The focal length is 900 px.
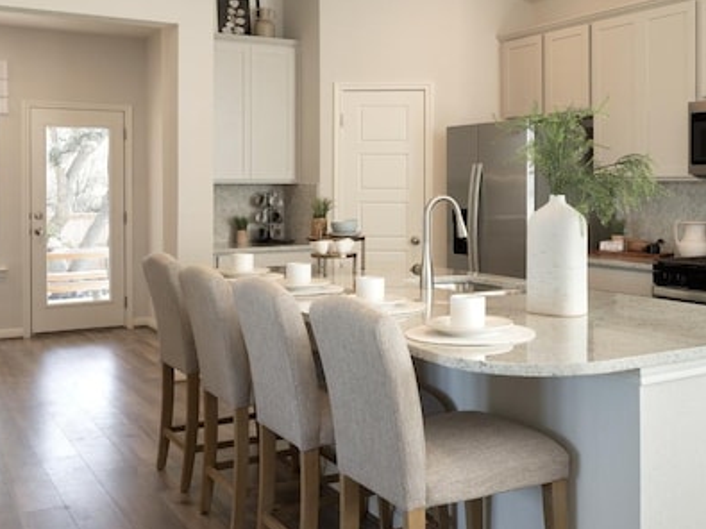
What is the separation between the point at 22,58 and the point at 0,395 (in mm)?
3144

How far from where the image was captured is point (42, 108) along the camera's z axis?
762 centimetres

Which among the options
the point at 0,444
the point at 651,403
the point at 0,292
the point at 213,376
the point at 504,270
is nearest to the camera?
the point at 651,403

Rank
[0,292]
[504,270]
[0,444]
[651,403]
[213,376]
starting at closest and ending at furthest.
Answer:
[651,403] → [213,376] → [0,444] → [504,270] → [0,292]

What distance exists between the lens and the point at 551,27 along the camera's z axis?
5669 millimetres

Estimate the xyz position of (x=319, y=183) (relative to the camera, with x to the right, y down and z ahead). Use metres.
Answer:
(-0.23, -0.56, 6.16)

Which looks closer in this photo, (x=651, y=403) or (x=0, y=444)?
(x=651, y=403)

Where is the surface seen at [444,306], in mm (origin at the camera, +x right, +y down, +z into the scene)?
(302, 138, 2945)

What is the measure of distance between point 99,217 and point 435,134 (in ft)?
11.1

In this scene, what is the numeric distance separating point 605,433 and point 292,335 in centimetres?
92

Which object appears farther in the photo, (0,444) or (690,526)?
(0,444)

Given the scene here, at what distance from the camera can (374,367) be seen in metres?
2.15

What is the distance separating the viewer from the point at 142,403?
540cm

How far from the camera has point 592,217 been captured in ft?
17.9

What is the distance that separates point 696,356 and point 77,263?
21.7 feet

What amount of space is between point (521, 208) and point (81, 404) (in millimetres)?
2803

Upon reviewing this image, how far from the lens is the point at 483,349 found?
2.17 meters

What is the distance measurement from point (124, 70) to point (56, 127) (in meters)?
0.76

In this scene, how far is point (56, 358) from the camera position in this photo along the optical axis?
6852 millimetres

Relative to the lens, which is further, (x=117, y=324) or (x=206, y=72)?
(x=117, y=324)

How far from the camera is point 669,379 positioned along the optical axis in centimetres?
217

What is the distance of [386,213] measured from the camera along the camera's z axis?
6.14 m

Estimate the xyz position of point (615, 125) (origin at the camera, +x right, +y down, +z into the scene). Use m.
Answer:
(1.58, -0.83, 5.25)
